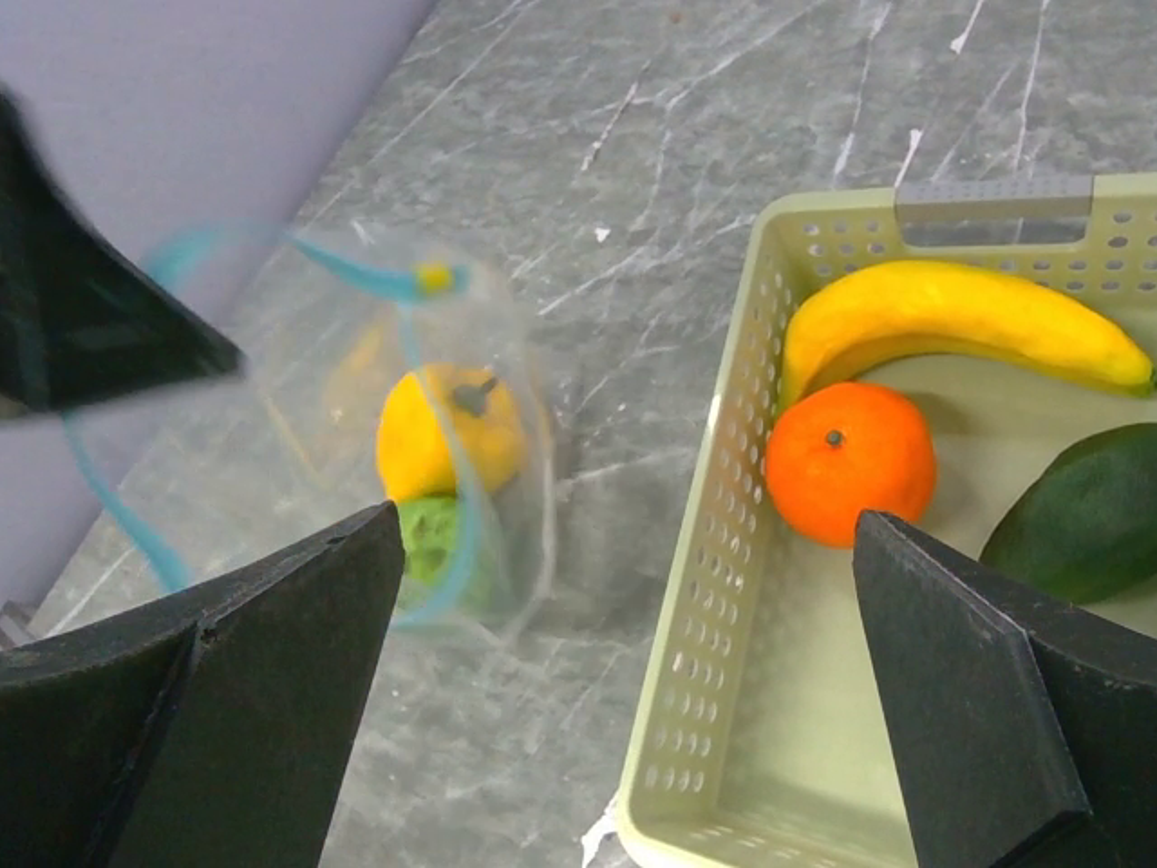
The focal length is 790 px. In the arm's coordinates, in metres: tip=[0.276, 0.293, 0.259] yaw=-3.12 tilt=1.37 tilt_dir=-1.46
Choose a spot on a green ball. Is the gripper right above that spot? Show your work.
Green ball: pixel (427, 514)
Where the gripper would land: (868, 708)
Error right in the image: about -0.192 m
Error up in the image: about 0.091 m
Image right, in the arm's axes = (cos(yaw), sin(yaw)) = (cos(-3.12), sin(-3.12)) = (-1.000, -0.022)
Image up, in the arm's axes = (-sin(yaw), cos(yaw)) = (0.022, -1.000)
Move = error right * image right + error up * image up = -0.192 * (-1.000, -0.022) + 0.091 * (0.022, -1.000) = (0.194, -0.087) m
New position = tip + move = (0.276, 0.293) + (0.194, -0.087) = (0.470, 0.206) m
Distance to move = sqrt(0.194^2 + (-0.087)^2) = 0.213 m
Lined up (within 0.02 m)? 0.213 >= 0.02, so no
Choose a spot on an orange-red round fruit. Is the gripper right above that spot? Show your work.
Orange-red round fruit: pixel (848, 443)
Where the gripper would land: (868, 708)
Error right in the image: about 0.017 m (as if seen from straight overhead; perspective puts the point's pixel left of the landing spot)
Error up in the image: about 0.095 m
Image right, in the arm's axes = (cos(yaw), sin(yaw)) = (cos(-3.12), sin(-3.12)) = (-1.000, -0.022)
Image up, in the arm's axes = (-sin(yaw), cos(yaw)) = (0.022, -1.000)
Move = error right * image right + error up * image up = 0.017 * (-1.000, -0.022) + 0.095 * (0.022, -1.000) = (-0.015, -0.095) m
New position = tip + move = (0.276, 0.293) + (-0.015, -0.095) = (0.261, 0.198) m
Distance to move = sqrt((-0.015)^2 + (-0.095)^2) = 0.096 m
Lined up (within 0.02 m)? 0.096 >= 0.02, so no
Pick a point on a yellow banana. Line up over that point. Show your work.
Yellow banana: pixel (906, 308)
Where the gripper would land: (868, 708)
Error right in the image: about 0.048 m
Error up in the image: about 0.156 m
Image right, in the arm's axes = (cos(yaw), sin(yaw)) = (cos(-3.12), sin(-3.12)) = (-1.000, -0.022)
Image up, in the arm's axes = (-sin(yaw), cos(yaw)) = (0.022, -1.000)
Move = error right * image right + error up * image up = 0.048 * (-1.000, -0.022) + 0.156 * (0.022, -1.000) = (-0.045, -0.157) m
New position = tip + move = (0.276, 0.293) + (-0.045, -0.157) = (0.231, 0.136) m
Distance to move = sqrt((-0.045)^2 + (-0.157)^2) = 0.163 m
Lined up before the move (within 0.02 m)? 0.163 >= 0.02, so no
